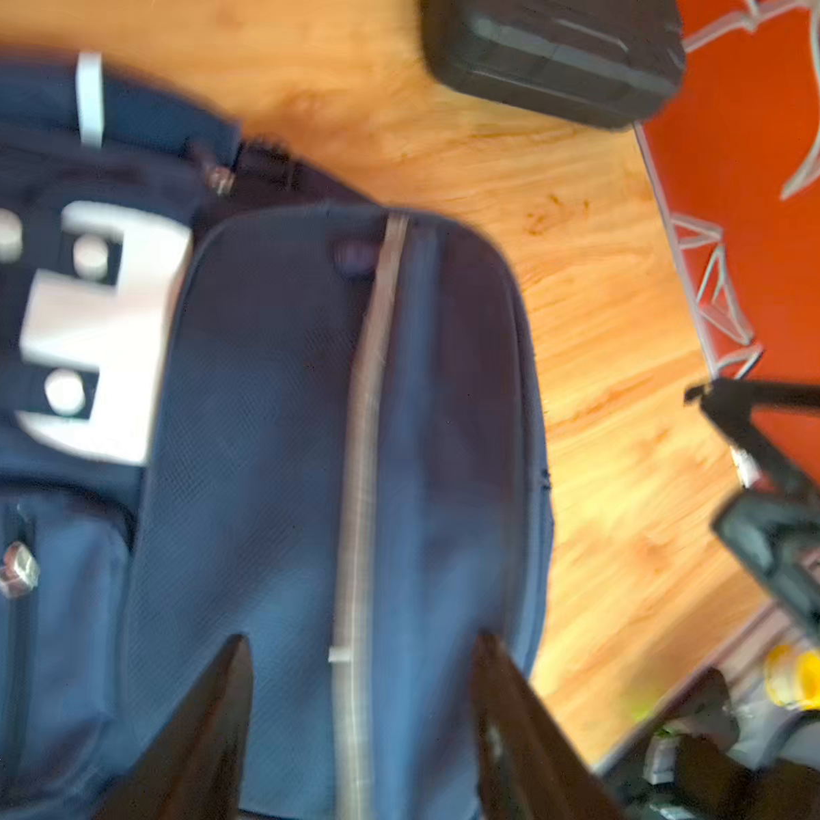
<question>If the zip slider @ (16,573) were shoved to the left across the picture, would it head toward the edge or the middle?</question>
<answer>the edge</answer>
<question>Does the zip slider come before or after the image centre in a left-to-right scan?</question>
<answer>before</answer>
